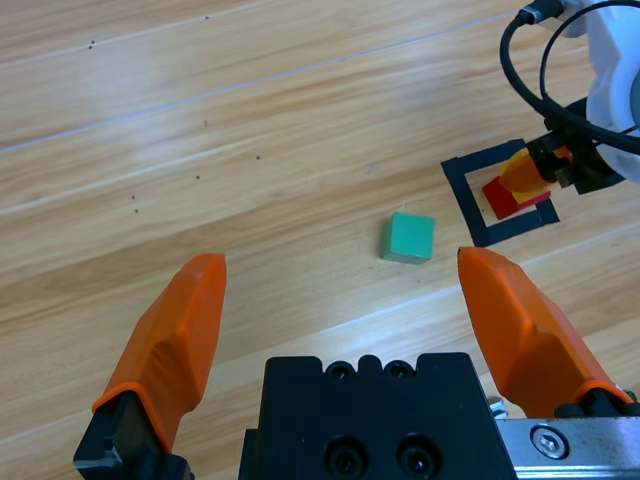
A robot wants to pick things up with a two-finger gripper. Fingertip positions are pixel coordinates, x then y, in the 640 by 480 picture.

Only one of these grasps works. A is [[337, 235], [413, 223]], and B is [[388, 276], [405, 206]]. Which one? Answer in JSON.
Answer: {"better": "B", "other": "finger_hits_object"}

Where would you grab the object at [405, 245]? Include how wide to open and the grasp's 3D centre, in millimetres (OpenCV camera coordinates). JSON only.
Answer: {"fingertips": [[373, 236], [433, 246]], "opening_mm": 63, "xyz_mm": [87, -1, 403]}

